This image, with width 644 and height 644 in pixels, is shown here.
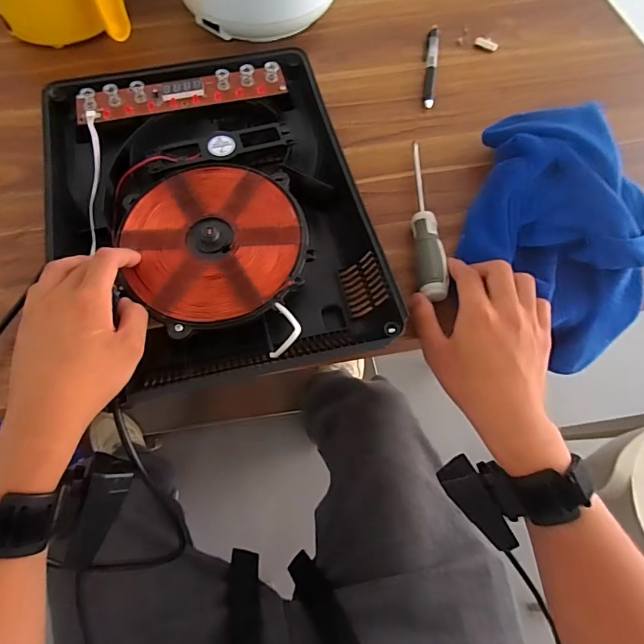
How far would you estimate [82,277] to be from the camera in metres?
0.293

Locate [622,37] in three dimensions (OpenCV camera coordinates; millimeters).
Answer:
(379, -365, 612)

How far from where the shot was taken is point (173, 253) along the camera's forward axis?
359 mm

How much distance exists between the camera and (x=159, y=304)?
0.337 meters

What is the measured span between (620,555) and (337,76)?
0.535 meters

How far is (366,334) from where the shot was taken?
38.0 centimetres

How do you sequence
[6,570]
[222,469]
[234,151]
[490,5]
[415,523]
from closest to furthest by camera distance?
[6,570] → [234,151] → [415,523] → [490,5] → [222,469]

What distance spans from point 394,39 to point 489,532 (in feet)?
1.844

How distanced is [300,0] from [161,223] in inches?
13.24

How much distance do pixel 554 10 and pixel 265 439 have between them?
0.889m

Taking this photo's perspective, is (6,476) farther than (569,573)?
No

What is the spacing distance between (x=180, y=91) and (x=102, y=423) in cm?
82.1

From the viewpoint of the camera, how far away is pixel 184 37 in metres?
0.550

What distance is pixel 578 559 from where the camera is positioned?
0.337 meters

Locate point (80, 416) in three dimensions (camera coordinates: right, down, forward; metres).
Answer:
(-0.155, 0.061, 0.271)

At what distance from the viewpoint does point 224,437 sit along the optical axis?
993mm

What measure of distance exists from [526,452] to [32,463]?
12.96 inches

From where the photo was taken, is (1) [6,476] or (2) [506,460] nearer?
(1) [6,476]

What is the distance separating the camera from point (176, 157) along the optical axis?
1.316 feet

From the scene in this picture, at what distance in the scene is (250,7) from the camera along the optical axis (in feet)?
1.594

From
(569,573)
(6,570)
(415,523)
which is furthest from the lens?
(415,523)

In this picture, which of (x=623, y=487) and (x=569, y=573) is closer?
(x=569, y=573)

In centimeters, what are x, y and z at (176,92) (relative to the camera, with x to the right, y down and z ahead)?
(-14.7, -23.0, 42.3)
